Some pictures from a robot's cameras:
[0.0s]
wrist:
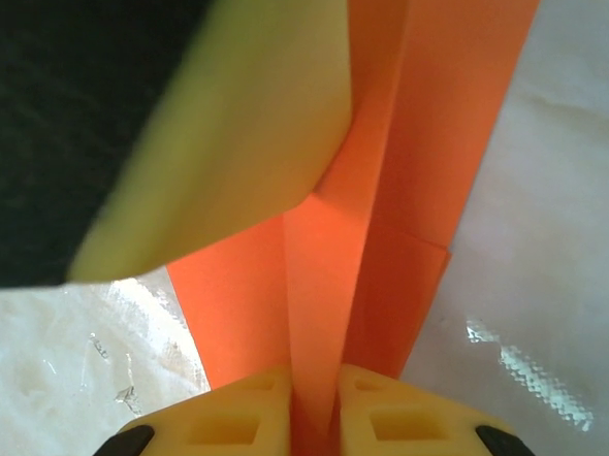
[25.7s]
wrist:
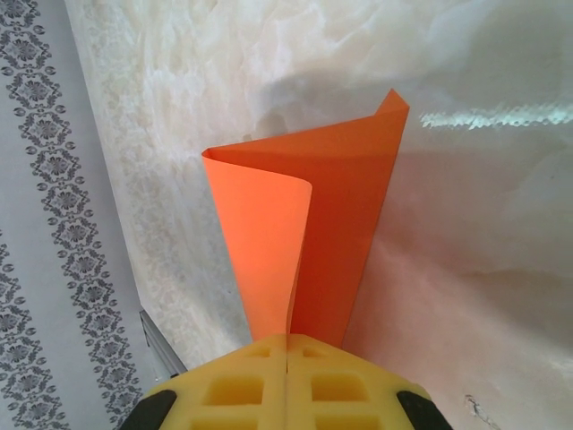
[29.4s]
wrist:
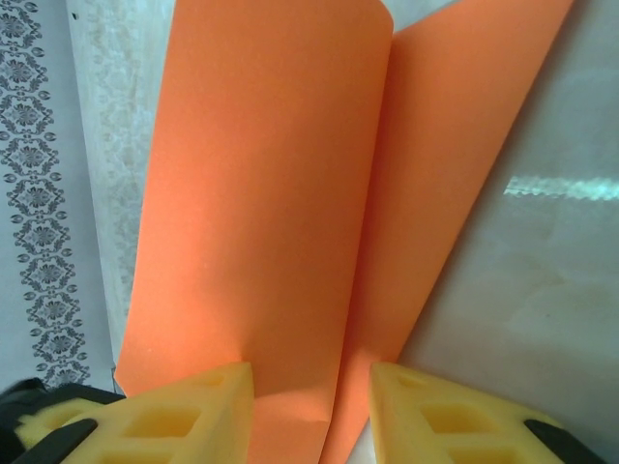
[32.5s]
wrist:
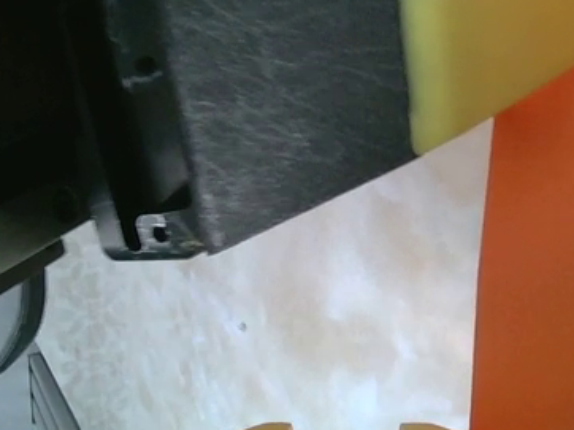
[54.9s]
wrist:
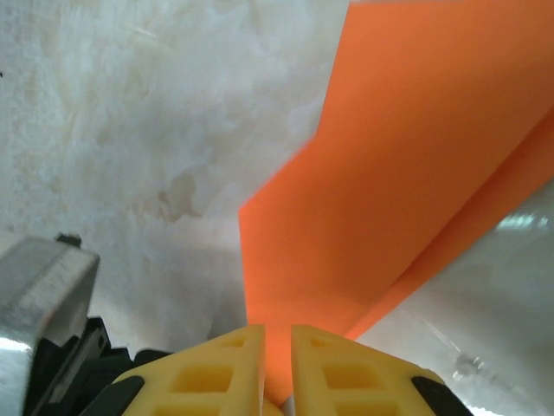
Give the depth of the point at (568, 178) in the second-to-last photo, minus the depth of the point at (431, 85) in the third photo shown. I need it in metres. 0.028 m
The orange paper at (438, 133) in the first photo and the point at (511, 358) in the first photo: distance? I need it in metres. 0.052 m
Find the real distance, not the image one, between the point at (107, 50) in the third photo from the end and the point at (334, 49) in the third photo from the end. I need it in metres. 0.337 m
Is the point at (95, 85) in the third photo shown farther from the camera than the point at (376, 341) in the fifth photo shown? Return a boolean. True
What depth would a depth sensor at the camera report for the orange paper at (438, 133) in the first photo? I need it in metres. 0.091 m
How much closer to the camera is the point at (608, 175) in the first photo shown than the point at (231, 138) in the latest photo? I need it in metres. 0.080 m
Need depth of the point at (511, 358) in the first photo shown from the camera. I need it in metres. 0.087 m
